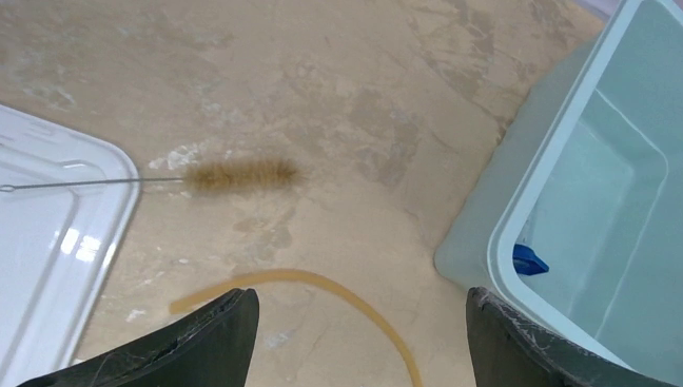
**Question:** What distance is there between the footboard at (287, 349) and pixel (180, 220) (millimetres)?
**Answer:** can't see any footboard

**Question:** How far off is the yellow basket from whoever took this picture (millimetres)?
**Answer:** not in view

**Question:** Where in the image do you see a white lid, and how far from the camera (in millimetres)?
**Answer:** (25, 259), 326 millimeters

